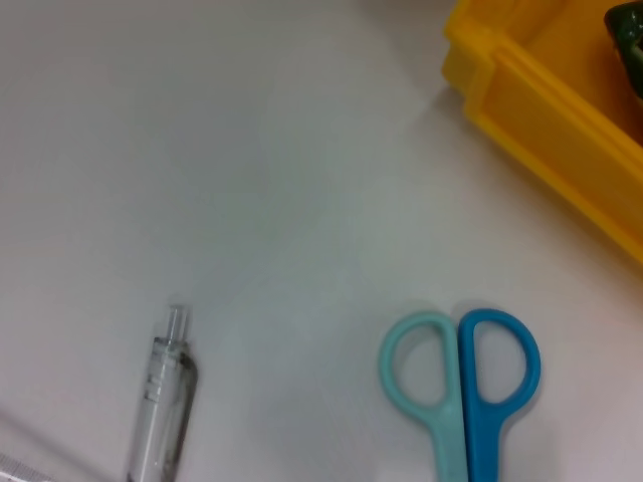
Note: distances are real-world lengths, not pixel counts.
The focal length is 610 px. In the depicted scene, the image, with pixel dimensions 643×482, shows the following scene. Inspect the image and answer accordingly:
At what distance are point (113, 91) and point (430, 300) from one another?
5.27 inches

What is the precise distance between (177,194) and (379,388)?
0.313 feet

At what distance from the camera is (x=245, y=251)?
0.684 feet

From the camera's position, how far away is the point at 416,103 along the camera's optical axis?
0.716 ft

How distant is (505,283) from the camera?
207 millimetres

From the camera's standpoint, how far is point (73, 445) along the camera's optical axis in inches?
7.75

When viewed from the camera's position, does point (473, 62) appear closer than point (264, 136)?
Yes

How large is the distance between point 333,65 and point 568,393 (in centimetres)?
13.8

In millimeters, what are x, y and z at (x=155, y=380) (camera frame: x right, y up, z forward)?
(-55, -44, 194)

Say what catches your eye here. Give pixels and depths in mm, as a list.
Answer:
- scissors (457, 375): 198 mm
- pen (163, 407): 193 mm

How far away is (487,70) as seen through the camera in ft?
0.529

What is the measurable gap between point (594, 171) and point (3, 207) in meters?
0.189

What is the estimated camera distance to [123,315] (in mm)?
204

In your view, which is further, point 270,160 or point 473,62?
point 270,160

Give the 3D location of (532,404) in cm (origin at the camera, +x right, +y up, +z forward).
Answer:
(6.7, -5.3, 20.1)

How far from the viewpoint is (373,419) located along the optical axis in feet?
0.653

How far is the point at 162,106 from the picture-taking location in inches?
8.56
